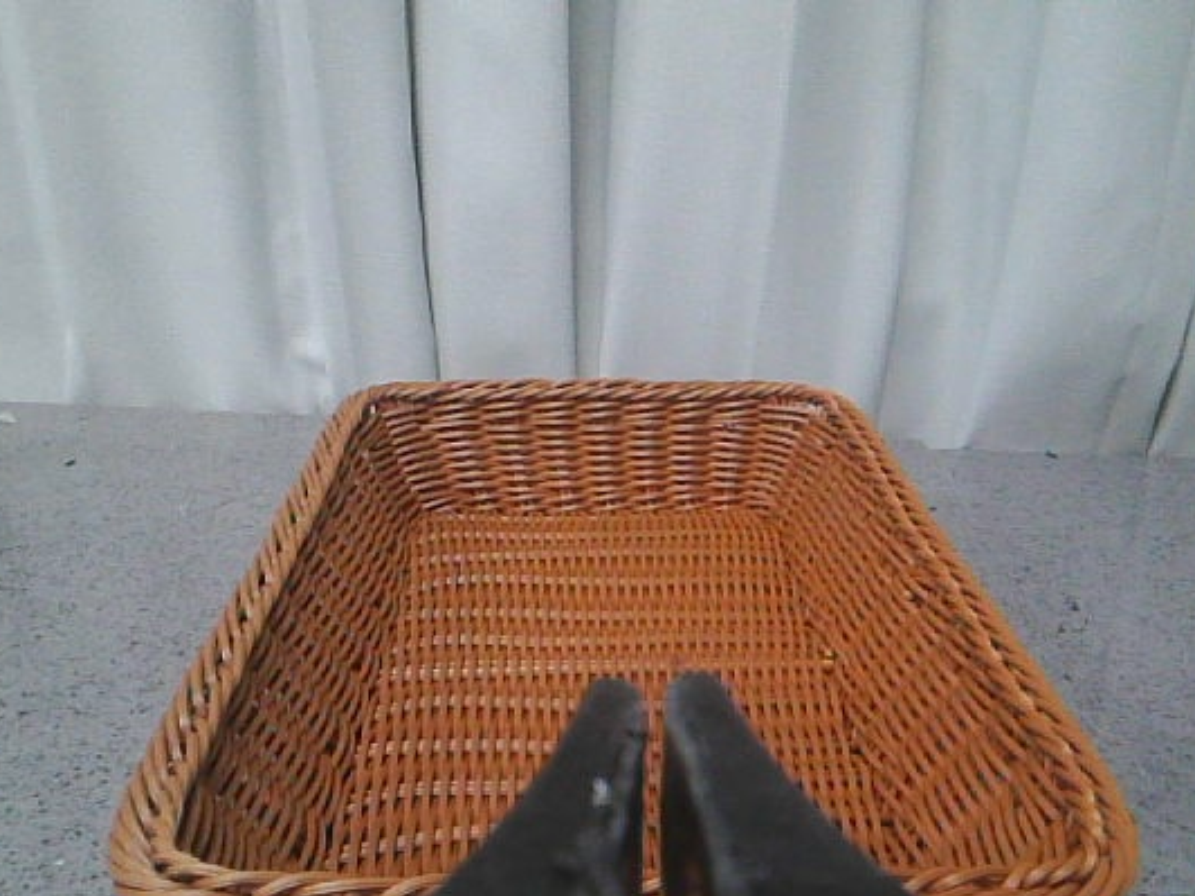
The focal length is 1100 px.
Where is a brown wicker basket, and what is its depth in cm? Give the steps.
Location: (266, 654)
Edges: (178, 690), (1012, 636)
Size in the image = √((1012 − 178)² + (690 − 636)²) = 836 px
Physical size ≈ 24.2 cm
Depth = focal length × physical size ÷ size in the image = 1100 × 24.2 ÷ 836 = 31.8 cm
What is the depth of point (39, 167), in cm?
60.5
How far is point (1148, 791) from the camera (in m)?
0.384
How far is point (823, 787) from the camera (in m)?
0.354
